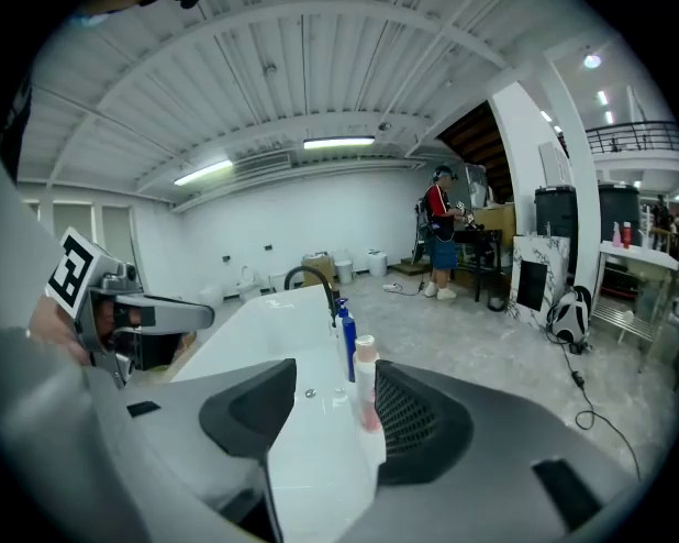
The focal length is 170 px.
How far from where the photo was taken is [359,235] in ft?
12.88

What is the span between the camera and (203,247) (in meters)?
3.35

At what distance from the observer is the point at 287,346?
125.5cm

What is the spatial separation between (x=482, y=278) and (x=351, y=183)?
131.91 inches

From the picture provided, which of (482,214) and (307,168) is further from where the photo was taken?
(307,168)

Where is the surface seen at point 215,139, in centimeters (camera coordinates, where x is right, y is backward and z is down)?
(-185.7, -176.3, -202.2)

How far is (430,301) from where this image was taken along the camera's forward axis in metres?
2.03

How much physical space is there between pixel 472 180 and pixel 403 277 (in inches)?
86.17

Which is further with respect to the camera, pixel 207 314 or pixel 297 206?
pixel 297 206

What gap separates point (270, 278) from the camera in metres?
3.50

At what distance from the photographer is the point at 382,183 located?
378.4cm

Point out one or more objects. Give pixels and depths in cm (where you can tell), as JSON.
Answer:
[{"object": "bottle", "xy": [366, 378]}, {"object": "person", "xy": [441, 229], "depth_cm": 168.7}]

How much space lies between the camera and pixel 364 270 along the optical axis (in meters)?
4.09

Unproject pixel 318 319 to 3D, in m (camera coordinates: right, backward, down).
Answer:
(-0.166, -1.249, 0.371)

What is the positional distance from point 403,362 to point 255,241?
145.99 inches

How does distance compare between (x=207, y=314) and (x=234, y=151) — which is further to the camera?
(x=234, y=151)

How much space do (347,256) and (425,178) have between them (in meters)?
3.07

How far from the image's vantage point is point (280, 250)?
3.68m
